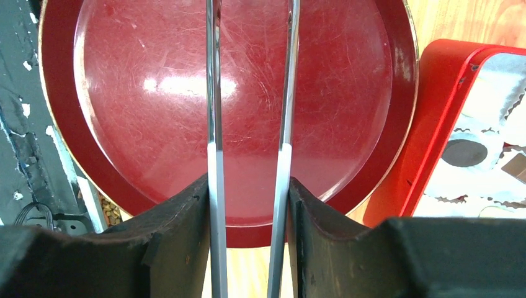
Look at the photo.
To grab the brown square at 516,166, should the operator jog the gripper to the right or left, as seen in the camera image?
=> Right.
If the centre marker had to be moved to sit on the brown square at 516,166, should the marker go left or right?
=> Right.
